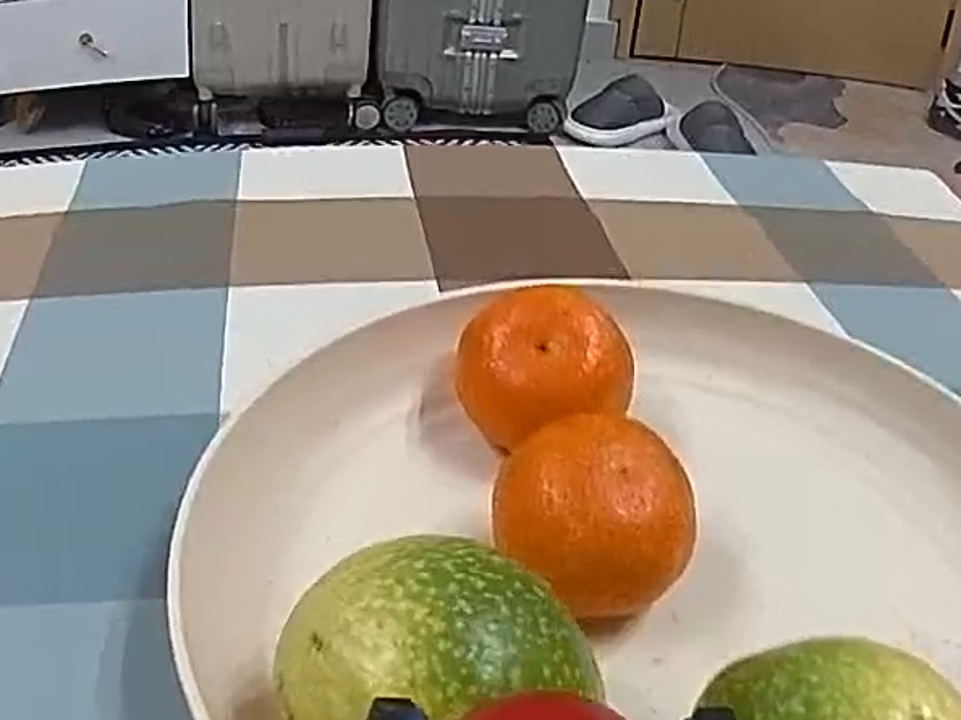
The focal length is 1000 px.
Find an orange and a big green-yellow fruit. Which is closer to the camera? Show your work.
Orange: at (592, 500), depth ≈ 21.2 cm
Big green-yellow fruit: at (439, 623), depth ≈ 16.1 cm
Compare the depths: 16.1 < 21.2
Answer: big green-yellow fruit
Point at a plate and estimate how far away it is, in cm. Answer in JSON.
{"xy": [863, 500], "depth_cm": 26.9}
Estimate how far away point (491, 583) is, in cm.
16.9
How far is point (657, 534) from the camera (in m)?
0.214
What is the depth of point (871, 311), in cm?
38.1
